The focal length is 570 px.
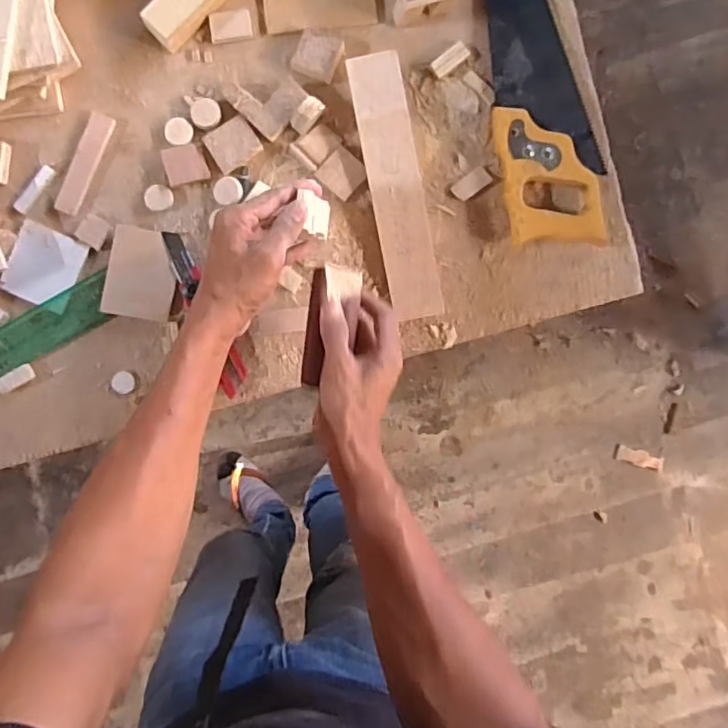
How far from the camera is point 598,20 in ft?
4.222

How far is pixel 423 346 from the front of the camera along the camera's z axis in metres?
0.598

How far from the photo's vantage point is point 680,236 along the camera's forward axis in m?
1.436

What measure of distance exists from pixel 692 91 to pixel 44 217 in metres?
1.438

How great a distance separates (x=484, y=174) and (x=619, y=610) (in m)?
1.260

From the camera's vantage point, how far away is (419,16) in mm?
555

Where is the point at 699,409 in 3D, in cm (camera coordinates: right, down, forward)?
(79.0, 9.9, 143.3)

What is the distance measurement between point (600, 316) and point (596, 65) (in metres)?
0.594

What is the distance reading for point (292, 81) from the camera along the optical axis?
53.6cm

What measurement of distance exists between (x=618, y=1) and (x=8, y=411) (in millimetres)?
1486

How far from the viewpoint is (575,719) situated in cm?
144.0

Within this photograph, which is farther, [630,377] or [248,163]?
[630,377]

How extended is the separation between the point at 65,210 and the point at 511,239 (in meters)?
0.451

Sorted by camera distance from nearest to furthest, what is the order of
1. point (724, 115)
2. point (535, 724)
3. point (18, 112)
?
point (535, 724)
point (18, 112)
point (724, 115)

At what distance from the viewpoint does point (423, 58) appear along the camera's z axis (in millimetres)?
560

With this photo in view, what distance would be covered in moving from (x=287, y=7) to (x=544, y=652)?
1469mm

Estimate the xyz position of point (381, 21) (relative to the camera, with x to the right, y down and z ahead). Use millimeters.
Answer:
(18, -352, 557)

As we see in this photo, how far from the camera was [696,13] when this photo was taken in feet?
4.484

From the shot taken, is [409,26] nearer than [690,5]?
Yes

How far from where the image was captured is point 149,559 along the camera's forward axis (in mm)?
379

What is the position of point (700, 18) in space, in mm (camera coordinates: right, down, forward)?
(809, -839, 1364)

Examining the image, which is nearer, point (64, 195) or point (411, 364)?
point (64, 195)

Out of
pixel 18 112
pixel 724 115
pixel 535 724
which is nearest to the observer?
pixel 535 724
